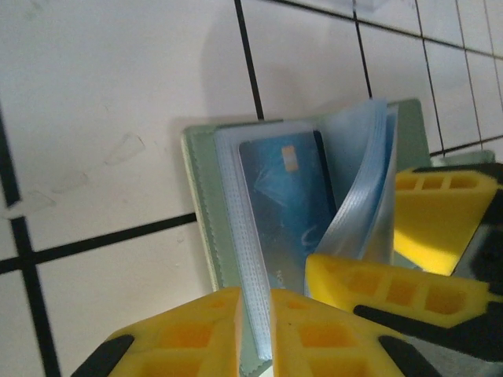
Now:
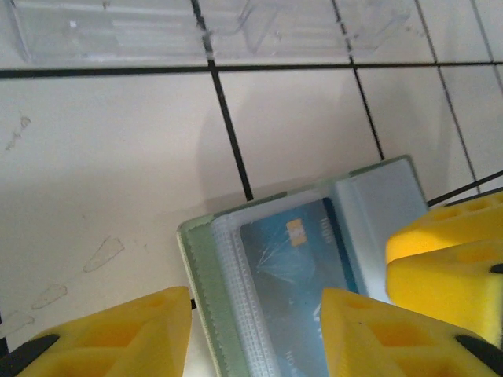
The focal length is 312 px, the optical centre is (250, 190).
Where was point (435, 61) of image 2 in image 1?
[421, 34]
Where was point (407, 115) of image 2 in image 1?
[396, 78]
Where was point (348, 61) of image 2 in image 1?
[352, 14]
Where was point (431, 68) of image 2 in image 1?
[417, 40]
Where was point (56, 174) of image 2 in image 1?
[79, 58]
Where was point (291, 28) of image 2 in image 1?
out of view
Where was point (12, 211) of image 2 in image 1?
[33, 87]
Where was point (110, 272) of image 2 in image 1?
[130, 168]
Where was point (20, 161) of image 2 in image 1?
[41, 35]
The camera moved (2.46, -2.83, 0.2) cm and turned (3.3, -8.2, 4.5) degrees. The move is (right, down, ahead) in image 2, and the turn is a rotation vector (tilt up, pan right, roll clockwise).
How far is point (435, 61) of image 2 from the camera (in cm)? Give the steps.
Same point in image 1: (421, 34)
Lens distortion: small
Without the rotation = (421, 34) rotated by (-3.3, 8.2, -4.5) degrees = (465, 28)
Shift in y = 28 - 61 = -33 px
Pixels from centre = 28 - 190 = -162 px
Depth = (focal length * move down - pixels from centre * move ahead) / shift = (312 * (-2.83) - (-162) * 0.2) / (-33) = (-882.96 - (-32.4)) / (-33) = -850.56 / (-33) = 25.8 cm
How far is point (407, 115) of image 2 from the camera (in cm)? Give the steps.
Same point in image 1: (396, 78)
Lens distortion: small
Without the rotation = (396, 78) rotated by (-3.3, 8.2, -4.5) degrees = (441, 76)
Shift in y = 76 - 115 = -39 px
Pixels from centre = 76 - 190 = -114 px
Depth = (focal length * move down - pixels from centre * move ahead) / shift = (312 * (-2.83) - (-114) * 0.2) / (-39) = (-882.96 - (-22.8)) / (-39) = -860.16 / (-39) = 22.1 cm
